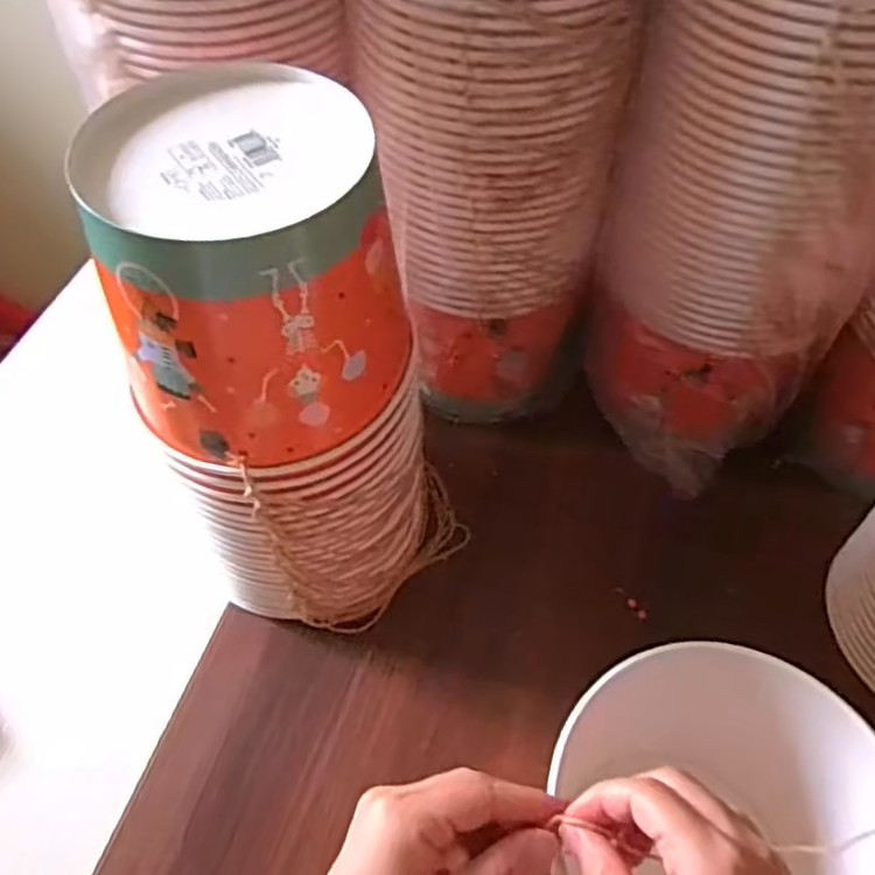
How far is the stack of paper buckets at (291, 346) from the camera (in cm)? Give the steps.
Edge pixels: (195, 66), (361, 629)
Real size ≈ 34.0 cm
Size in the image = √((361 − 195)² + (629 − 66)²) = 587 px
Focal length ≈ 800 px
Distance from the camera = focal length × real size / size in the image = 800 × 34.0 / 587 = 46.3 cm
